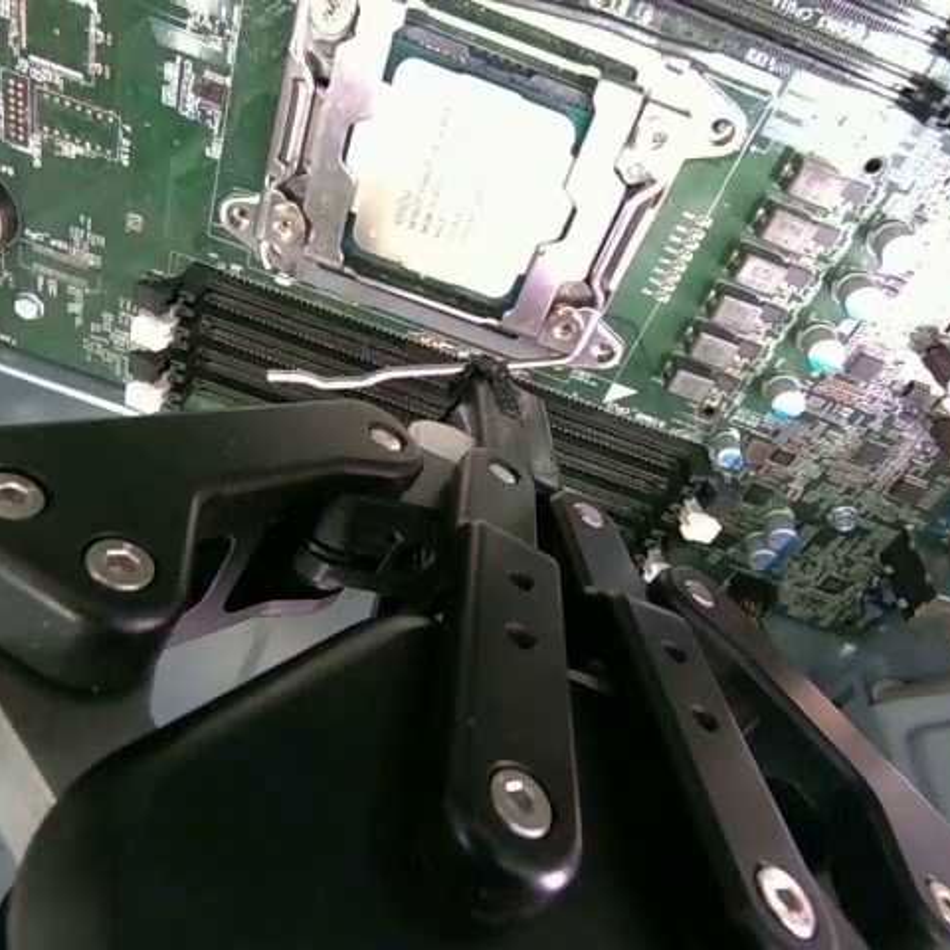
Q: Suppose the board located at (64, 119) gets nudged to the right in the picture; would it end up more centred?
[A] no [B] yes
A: B
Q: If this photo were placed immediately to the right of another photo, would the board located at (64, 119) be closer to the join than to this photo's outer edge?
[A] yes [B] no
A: A
